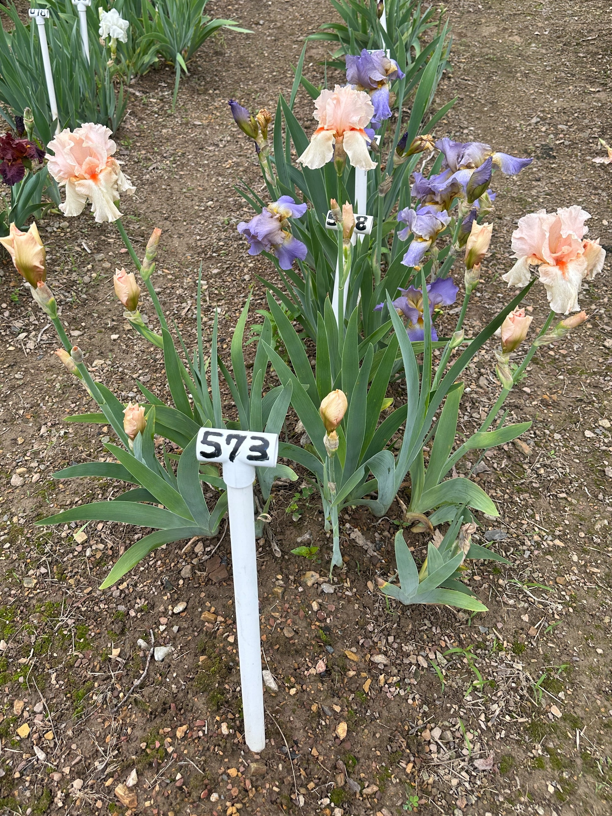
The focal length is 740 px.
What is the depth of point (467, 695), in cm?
107.3
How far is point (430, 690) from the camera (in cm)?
107.8
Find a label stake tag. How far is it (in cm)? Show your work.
Location: (237, 447)
Endpoints: (197, 443), (277, 451)
Span in pixels = √((277 - 197)² + (451 - 443)²) = 80 px
Physical span ≈ 8.3 cm
Distance = focal length × physical span / span in pixels = 740 × 8.3 / 80 = 76.8 cm
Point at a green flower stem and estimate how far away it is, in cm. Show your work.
Location: (91, 384)
Endpoints: (51, 317), (126, 446)
Span in pixels = √((126 - 51)² + (446 - 317)²) = 149 px
Physical span ≈ 20.3 cm
Distance = focal length × physical span / span in pixels = 740 × 20.3 / 149 = 100.8 cm
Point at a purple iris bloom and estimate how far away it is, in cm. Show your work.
Location: (477, 157)
Endpoints: (436, 146), (530, 163)
Span in pixels = √((530 - 436)² + (163 - 146)²) = 96 px
Physical span ≈ 14.6 cm
Distance = focal length × physical span / span in pixels = 740 × 14.6 / 96 = 112.5 cm
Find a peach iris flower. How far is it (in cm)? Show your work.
Location: (88, 171)
Endpoints: (68, 128), (107, 220)
Span in pixels = √((107 - 68)² + (220 - 128)²) = 100 px
Physical span ≈ 13.1 cm
Distance = focal length × physical span / span in pixels = 740 × 13.1 / 100 = 96.9 cm
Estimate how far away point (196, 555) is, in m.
1.214
